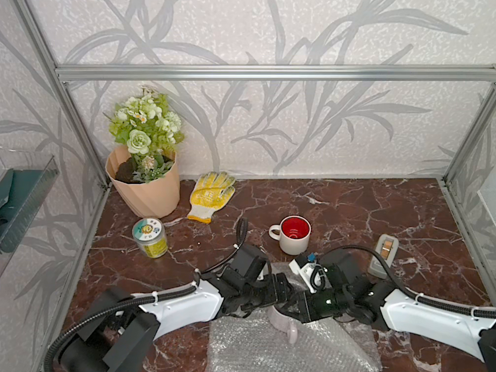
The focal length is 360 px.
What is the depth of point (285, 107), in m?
1.067
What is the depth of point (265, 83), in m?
1.008
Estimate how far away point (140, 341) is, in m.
0.457
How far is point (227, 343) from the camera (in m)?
0.864
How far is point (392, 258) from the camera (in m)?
0.998
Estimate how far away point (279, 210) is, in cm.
114.3
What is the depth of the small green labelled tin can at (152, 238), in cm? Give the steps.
Endpoints: (142, 218), (161, 257)
Physical span ≈ 12.1 cm
Apparent span = √((161 − 142)² + (257 − 218)²) = 43 px
Depth = focal length × physical span ÷ apparent span = 360 × 12.1 ÷ 43 = 101.3 cm
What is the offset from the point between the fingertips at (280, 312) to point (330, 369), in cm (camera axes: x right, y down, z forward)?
11.3, 12.8, -0.8
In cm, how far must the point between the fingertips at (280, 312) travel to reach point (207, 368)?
21.2
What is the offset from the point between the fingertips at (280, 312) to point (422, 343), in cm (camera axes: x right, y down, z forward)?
34.8, 8.9, 4.5
